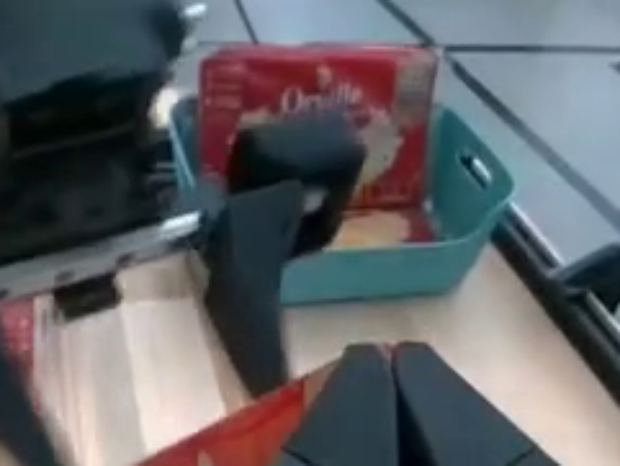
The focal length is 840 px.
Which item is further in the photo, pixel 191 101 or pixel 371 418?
pixel 191 101

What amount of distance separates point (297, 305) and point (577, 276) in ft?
0.59

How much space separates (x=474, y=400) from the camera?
0.09 meters

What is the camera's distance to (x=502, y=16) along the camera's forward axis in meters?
3.59

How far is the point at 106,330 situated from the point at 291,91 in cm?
18.9

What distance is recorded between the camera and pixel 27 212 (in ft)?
0.78

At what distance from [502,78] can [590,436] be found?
2.75 metres

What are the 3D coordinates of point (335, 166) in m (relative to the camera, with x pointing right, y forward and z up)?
(0.008, 0.264, 0.021)

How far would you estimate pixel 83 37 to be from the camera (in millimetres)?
208

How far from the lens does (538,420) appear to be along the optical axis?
1.517 feet

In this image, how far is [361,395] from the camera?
8.9cm

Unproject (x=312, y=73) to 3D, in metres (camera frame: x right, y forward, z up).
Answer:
(0.001, 0.533, 0.101)

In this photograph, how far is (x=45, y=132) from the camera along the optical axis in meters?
0.22

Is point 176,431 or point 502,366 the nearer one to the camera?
point 176,431

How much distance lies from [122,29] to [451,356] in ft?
1.10

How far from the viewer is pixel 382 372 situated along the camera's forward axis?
0.10 m

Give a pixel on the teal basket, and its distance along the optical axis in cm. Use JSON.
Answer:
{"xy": [466, 189], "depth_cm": 55.9}

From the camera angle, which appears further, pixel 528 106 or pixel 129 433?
pixel 528 106
